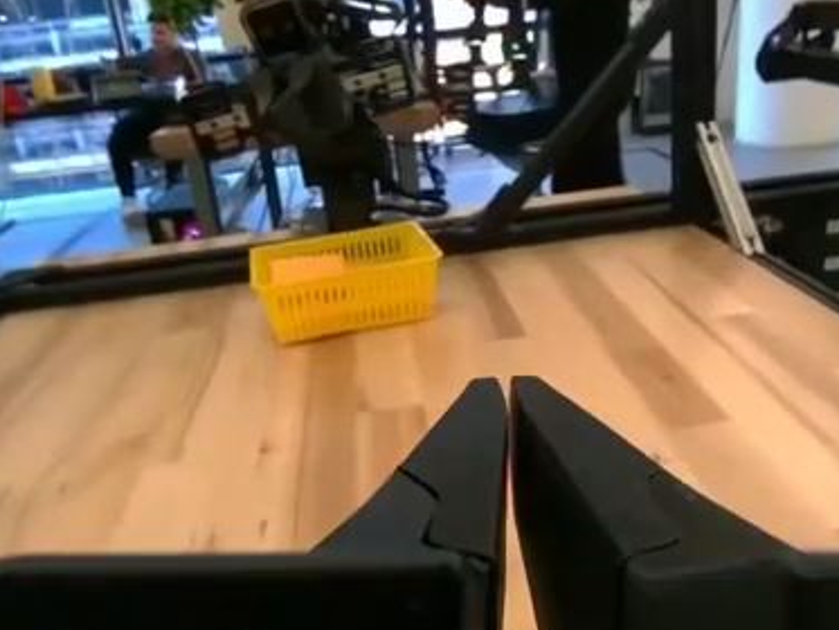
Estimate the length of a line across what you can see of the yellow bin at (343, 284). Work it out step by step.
True span: about 14.2 cm
Opposite edges: (259, 297), (436, 267)
Span in pixels = sqrt((436 - 259)^2 + (297 - 267)^2) = 180 px
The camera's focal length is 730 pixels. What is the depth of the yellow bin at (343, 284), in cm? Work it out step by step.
Depth = focal length * true span / span in pixels = 730 * 14.2 / 180 = 57.6 cm
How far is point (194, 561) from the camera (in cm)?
3.6
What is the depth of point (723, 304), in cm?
58.3
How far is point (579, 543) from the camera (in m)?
0.07
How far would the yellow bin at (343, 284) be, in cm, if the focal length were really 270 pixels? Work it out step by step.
Depth = focal length * true span / span in pixels = 270 * 14.2 / 180 = 21.3 cm
